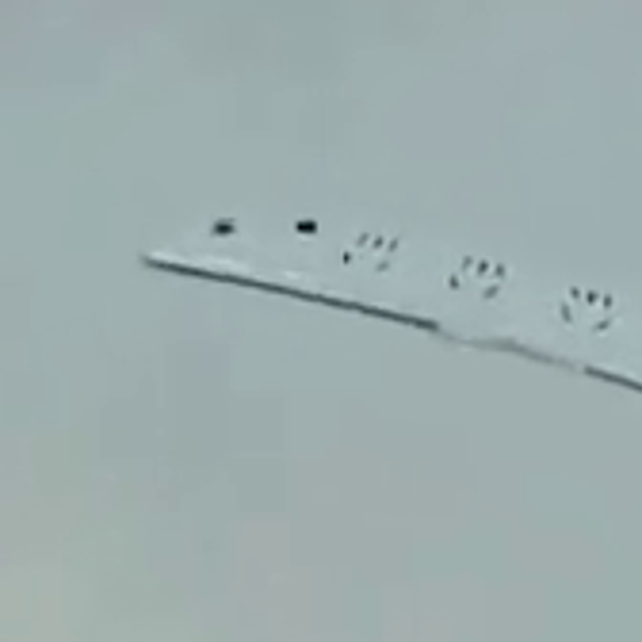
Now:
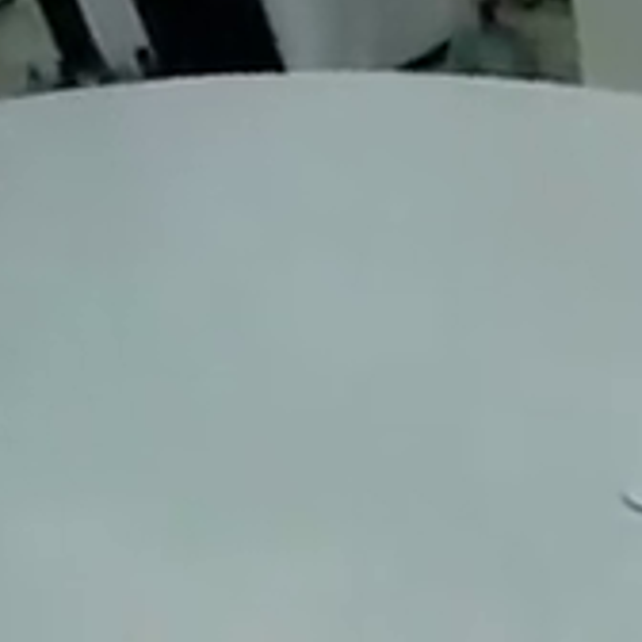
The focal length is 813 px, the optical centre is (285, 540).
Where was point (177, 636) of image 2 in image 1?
out of view
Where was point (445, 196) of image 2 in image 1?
[61, 18]
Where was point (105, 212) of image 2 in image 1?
out of view
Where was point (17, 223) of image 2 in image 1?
out of view
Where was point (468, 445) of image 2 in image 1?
out of view
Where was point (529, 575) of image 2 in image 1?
out of view
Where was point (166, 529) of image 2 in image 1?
out of view
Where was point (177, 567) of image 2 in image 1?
out of view
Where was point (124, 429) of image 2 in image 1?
out of view
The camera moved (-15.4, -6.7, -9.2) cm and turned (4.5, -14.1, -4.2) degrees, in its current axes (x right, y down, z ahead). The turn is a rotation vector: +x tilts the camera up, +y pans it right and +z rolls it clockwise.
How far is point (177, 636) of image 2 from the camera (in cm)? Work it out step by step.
Same point in image 1: out of view, so can't triangulate
Depth by eye: about 43.0 cm
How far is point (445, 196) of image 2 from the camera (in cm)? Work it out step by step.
Same point in image 1: (61, 18)
Lens distortion: too large to triangulate
Depth by eye: about 67.7 cm
